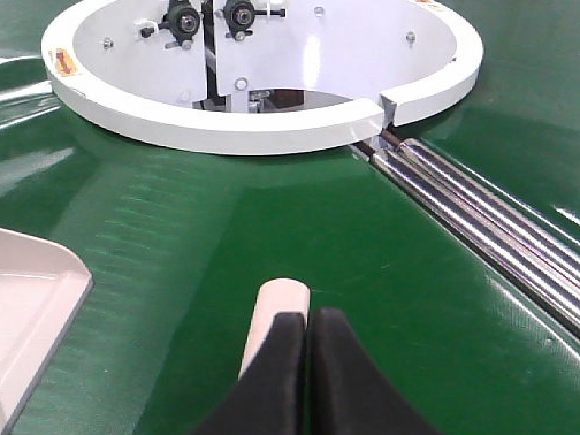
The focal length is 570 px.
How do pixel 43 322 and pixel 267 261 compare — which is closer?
pixel 43 322

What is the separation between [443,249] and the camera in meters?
0.538

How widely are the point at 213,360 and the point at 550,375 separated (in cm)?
25.3

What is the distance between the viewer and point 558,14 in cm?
110.5

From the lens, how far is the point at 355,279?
1.647ft

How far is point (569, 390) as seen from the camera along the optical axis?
1.372ft

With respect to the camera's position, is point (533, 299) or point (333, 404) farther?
point (533, 299)

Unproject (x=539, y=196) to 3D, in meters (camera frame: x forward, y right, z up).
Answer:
(0.615, 0.271, 0.023)

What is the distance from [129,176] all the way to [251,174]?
12.8cm

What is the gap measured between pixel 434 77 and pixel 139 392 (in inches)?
21.40

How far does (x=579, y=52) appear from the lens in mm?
953

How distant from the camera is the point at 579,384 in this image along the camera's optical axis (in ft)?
1.384

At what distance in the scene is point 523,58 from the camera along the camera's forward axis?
920 mm

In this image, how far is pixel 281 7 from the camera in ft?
3.599

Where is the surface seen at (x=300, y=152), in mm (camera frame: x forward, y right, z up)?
(656, 13, 75)

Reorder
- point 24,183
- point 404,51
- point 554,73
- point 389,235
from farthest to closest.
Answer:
point 404,51, point 554,73, point 24,183, point 389,235

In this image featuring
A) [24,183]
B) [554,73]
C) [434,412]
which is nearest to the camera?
[434,412]

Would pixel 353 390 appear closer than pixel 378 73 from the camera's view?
Yes

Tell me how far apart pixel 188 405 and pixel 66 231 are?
0.227 m

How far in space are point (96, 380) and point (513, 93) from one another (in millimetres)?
676

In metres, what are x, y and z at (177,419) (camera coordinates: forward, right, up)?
(0.392, -0.076, -0.137)

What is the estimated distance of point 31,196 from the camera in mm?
577

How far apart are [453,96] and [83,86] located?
0.463 metres
